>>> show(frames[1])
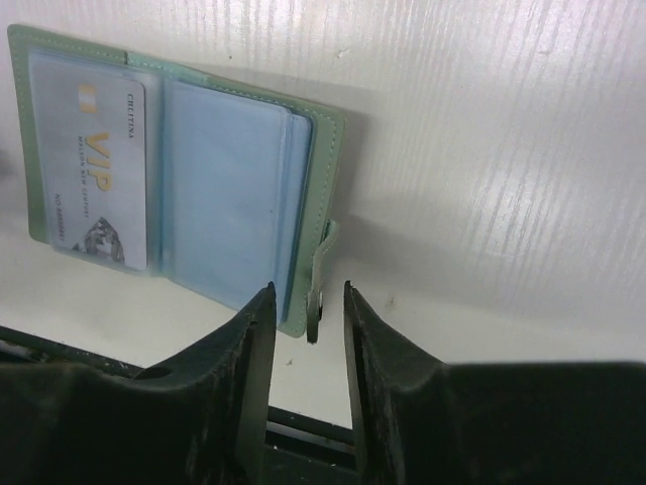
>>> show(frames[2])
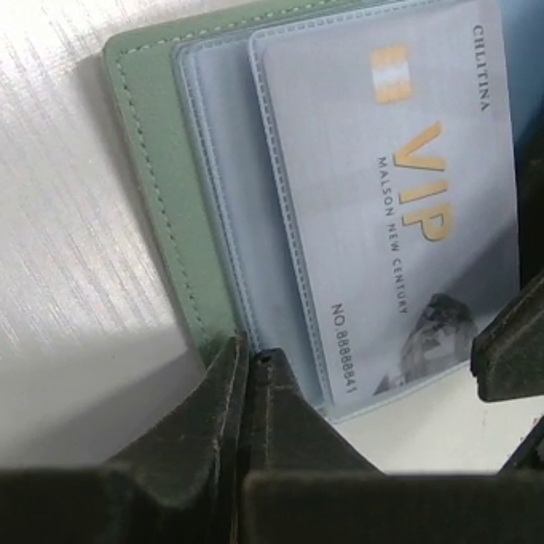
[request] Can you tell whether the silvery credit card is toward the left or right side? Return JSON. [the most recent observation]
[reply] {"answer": "right"}
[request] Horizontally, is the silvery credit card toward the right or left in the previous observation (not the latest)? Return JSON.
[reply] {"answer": "left"}
